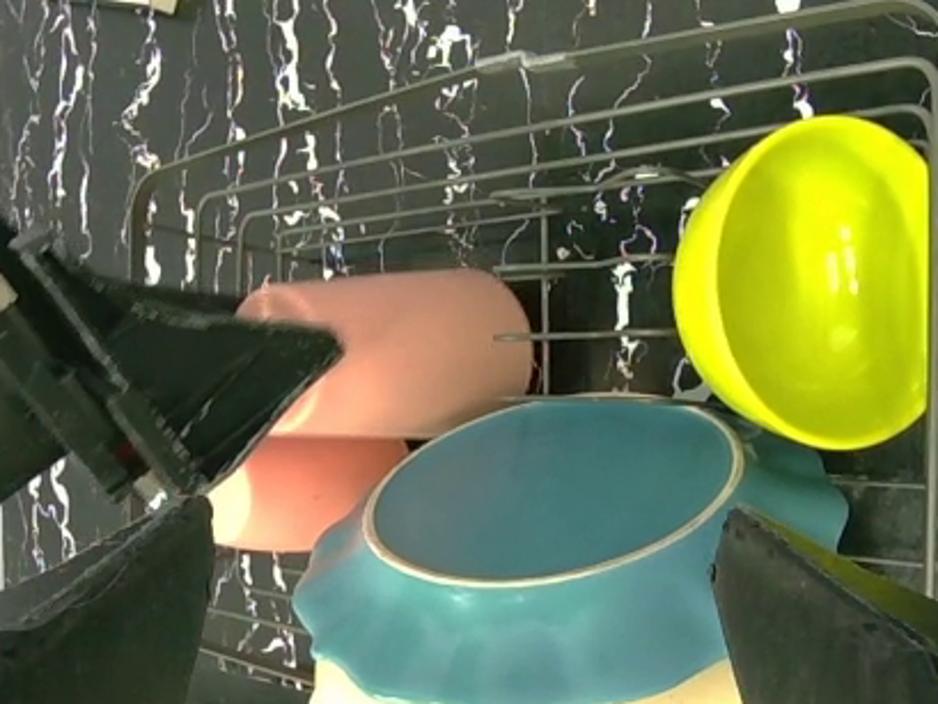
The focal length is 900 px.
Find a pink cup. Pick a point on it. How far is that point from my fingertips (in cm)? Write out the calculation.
Where the fingertips would meet: at (454, 521), depth ~ 14.9 cm
Pink cup: at (423, 370), depth ~ 39.9 cm
Ahead = object depth - fingertip depth = 39.9 - 14.9 = 25.0 cm
Right of the fingertips ~ -1.7 cm
Down from the fingertips ~ -3.4 cm
Straight-line distance = sqrt(ahead**2 + right**2 + down**2) = sqrt(25.0**2 + (-1.7)**2 + (-3.4)**2) = 25.3 cm
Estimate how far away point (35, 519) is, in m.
0.782
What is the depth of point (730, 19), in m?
0.406
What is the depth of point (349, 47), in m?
0.549
